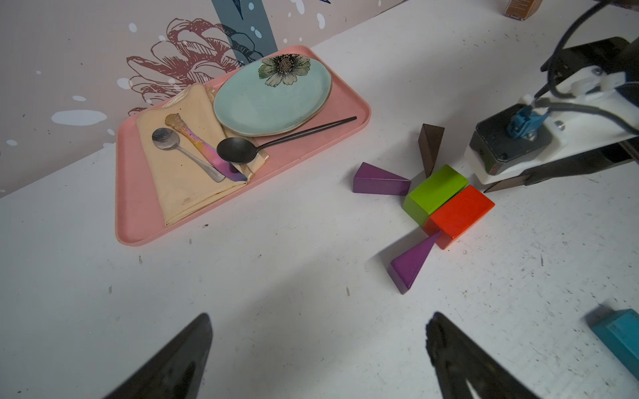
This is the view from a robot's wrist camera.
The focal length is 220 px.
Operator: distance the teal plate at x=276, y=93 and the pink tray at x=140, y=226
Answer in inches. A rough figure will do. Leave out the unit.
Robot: 11
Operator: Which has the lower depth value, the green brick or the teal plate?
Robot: green brick
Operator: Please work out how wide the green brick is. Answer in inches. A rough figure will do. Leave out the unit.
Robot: 1
